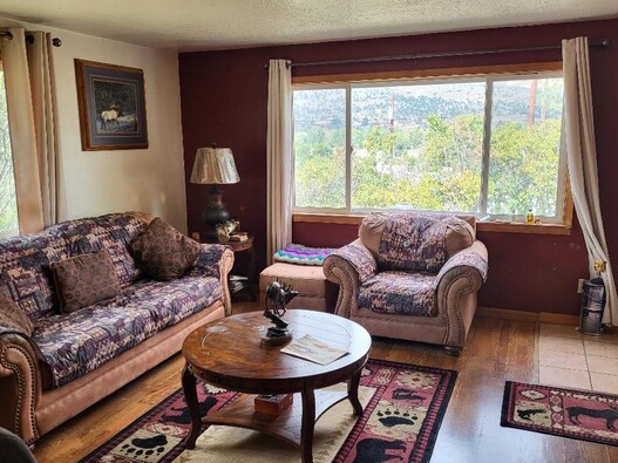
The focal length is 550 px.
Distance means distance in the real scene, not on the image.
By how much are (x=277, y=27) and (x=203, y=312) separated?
86.3 inches

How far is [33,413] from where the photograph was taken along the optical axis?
2.55 metres

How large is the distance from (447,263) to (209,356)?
6.75ft

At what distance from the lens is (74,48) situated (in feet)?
13.7

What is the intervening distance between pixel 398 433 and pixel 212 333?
1063 mm

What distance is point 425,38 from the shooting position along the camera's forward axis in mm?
4522

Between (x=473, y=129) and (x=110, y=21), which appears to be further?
(x=473, y=129)

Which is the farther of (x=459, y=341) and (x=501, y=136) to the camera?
(x=501, y=136)

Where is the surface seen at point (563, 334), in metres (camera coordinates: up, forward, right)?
(-0.78, 4.16, 1.93)

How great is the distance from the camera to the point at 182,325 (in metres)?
3.72

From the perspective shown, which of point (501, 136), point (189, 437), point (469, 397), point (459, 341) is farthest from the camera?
point (501, 136)

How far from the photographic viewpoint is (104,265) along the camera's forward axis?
366 cm

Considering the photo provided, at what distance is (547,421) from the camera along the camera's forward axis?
9.41 feet

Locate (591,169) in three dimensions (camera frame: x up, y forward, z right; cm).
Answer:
(45, 407, 208)

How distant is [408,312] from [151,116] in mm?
2951

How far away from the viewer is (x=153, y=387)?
3306mm

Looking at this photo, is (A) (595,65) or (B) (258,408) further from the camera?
(A) (595,65)

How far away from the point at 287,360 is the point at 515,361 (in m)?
1.93

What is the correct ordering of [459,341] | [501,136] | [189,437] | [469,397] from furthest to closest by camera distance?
[501,136] > [459,341] > [469,397] > [189,437]

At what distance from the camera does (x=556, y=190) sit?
439 cm

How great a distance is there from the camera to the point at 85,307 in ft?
11.2

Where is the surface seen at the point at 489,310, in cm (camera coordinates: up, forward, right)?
(-66, 460, 151)

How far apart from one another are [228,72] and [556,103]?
288 centimetres
